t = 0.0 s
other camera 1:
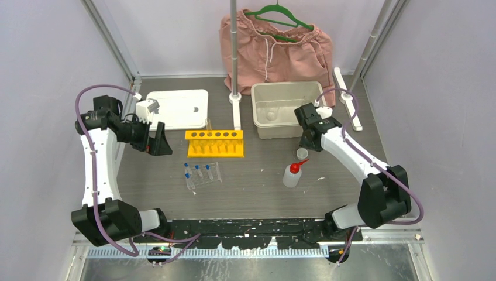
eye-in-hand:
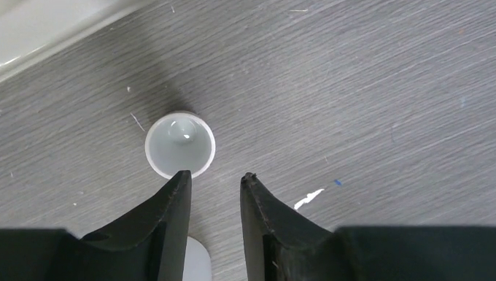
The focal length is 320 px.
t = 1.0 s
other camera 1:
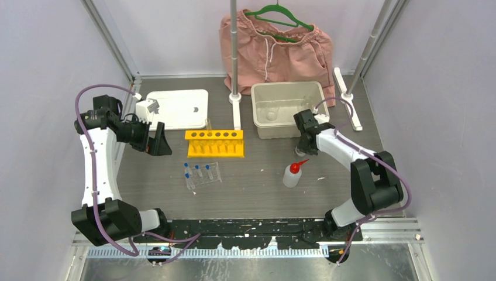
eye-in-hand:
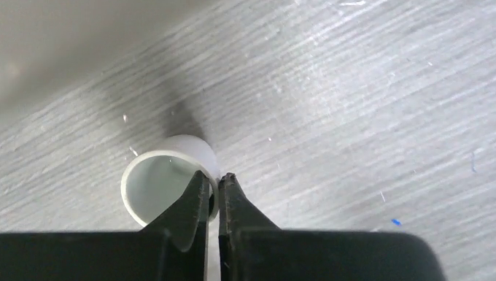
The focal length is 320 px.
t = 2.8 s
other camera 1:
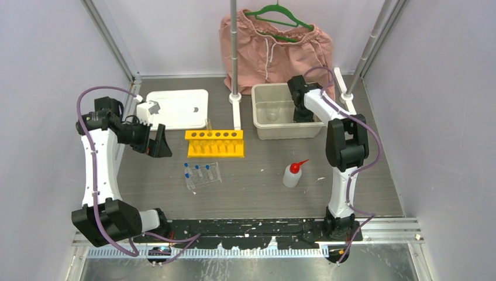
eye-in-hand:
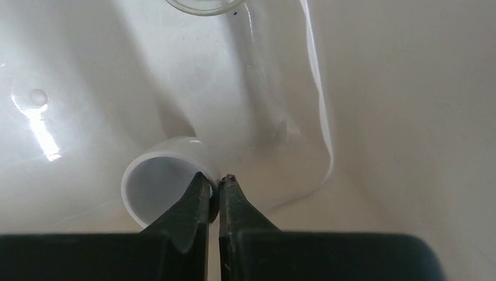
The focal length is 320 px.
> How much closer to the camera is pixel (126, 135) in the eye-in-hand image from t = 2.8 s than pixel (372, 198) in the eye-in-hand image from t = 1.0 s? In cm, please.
3
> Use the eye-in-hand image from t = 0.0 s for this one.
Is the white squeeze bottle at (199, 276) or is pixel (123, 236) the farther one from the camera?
white squeeze bottle at (199, 276)
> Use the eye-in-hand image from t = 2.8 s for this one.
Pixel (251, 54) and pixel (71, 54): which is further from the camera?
pixel (251, 54)
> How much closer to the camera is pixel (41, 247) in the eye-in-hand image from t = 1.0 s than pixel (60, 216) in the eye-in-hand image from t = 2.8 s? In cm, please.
15
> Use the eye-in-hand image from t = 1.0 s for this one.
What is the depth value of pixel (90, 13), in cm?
14
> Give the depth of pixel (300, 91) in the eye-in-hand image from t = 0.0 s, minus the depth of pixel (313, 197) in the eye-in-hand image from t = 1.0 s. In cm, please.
4
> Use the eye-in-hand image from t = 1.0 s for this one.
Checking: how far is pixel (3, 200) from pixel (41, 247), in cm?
20
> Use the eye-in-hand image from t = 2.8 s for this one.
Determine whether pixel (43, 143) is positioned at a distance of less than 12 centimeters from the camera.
No
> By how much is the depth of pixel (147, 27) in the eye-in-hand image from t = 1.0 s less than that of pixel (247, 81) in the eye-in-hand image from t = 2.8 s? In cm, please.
2
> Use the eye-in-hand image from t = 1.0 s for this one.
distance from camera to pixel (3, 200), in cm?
18
